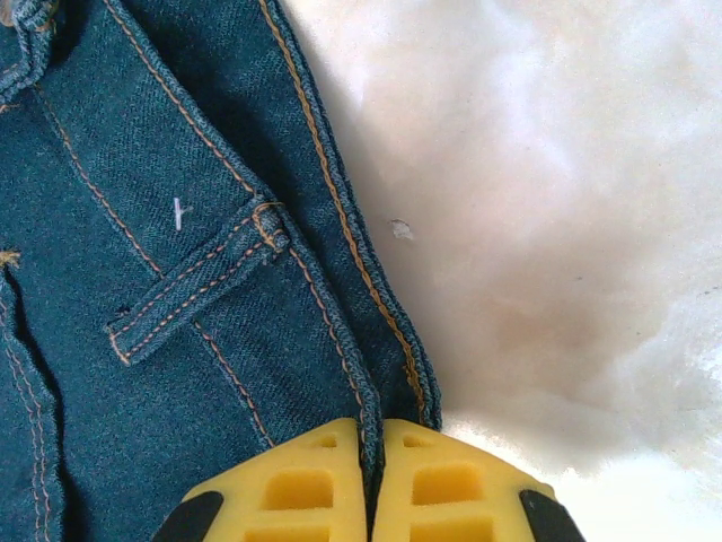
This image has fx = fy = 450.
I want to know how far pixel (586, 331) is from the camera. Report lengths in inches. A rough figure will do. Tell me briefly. Estimated at 3 inches.
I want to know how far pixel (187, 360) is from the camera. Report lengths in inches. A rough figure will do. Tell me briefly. Estimated at 5 inches.
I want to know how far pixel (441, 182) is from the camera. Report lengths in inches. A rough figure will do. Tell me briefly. Estimated at 4 inches.
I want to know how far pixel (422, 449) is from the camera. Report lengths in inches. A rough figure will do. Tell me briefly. Estimated at 3 inches.
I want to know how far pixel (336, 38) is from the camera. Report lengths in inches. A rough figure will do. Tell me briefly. Estimated at 4 inches.
